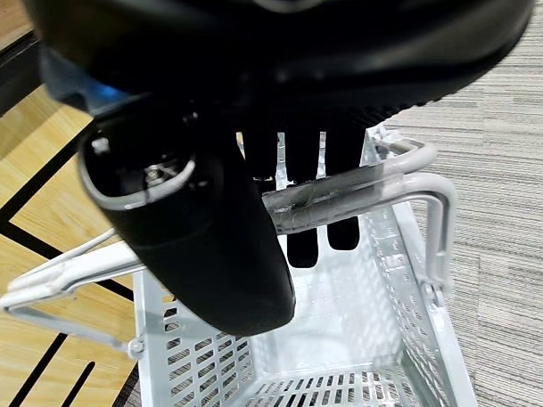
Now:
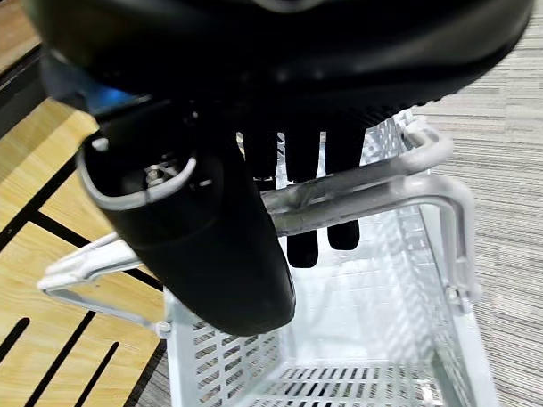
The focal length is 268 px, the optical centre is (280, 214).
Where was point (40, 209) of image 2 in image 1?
[11, 220]
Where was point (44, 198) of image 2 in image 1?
[15, 207]
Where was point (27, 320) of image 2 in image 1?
out of view
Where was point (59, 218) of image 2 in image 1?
[31, 229]
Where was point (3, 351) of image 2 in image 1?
out of view
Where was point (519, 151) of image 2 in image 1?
[496, 163]
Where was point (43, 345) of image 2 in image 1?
[10, 368]
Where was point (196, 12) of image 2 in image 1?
on the gripper
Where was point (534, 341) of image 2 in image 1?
[516, 348]
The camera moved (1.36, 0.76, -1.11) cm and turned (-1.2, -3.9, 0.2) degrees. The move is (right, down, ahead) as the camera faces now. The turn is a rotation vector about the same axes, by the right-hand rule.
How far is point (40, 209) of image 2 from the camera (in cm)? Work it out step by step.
Same point in image 1: (11, 220)
Lens distortion: small
With the camera's turn undone = (11, 220) rotated by (1.2, 3.9, -0.2) degrees = (45, 215)
Disparity in y = 215 − 209 = 6 px, too small to triangulate
Depth ≈ 36.5 cm
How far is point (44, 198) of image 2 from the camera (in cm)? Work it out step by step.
Same point in image 1: (15, 207)
Lens distortion: small
With the camera's turn undone = (15, 207) rotated by (1.2, 3.9, -0.2) degrees = (49, 203)
Disparity in x = 49 − 44 = 5 px, too small to triangulate
Depth ≈ 36.7 cm
